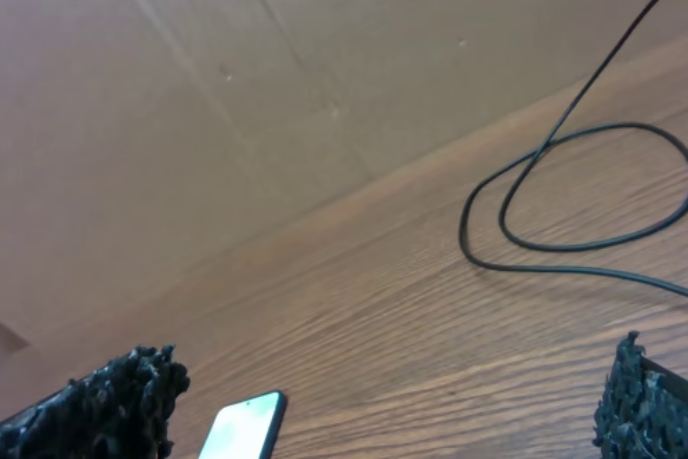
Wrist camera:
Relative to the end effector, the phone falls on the left.
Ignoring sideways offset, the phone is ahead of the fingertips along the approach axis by 173 millimeters.
